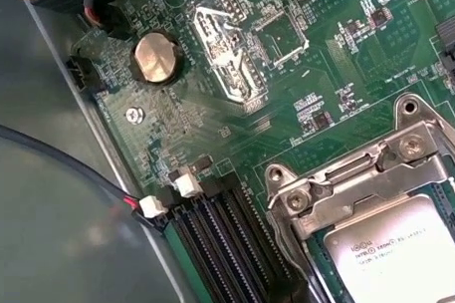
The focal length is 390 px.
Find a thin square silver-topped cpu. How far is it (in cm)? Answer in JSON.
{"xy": [396, 259], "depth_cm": 14.3}
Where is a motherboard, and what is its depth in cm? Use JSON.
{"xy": [266, 105], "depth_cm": 15.5}
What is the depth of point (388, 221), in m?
0.141
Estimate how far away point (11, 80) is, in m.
0.150
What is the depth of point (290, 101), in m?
0.152
